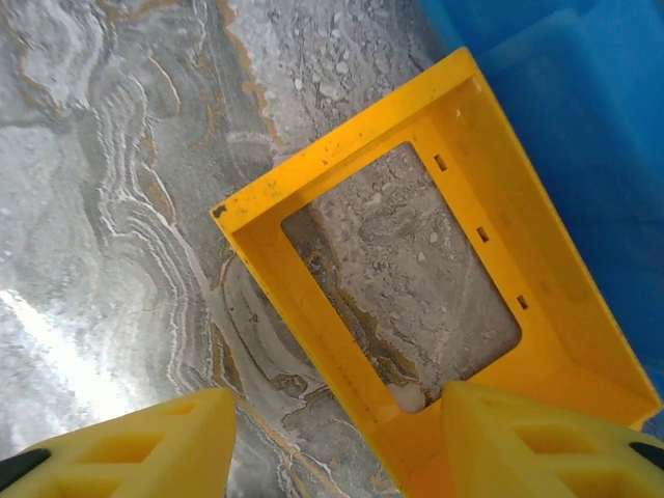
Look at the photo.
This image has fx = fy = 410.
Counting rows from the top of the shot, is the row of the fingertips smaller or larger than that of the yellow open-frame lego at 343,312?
Larger.
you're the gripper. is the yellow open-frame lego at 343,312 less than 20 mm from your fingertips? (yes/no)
No.
